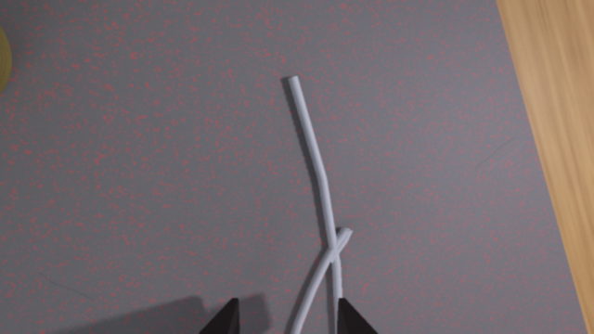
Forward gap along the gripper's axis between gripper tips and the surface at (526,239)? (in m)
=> 0.068 m
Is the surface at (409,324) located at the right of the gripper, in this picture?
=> yes
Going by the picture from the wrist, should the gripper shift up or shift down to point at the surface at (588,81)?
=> up
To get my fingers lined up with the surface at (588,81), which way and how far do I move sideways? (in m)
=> right: 0.191 m
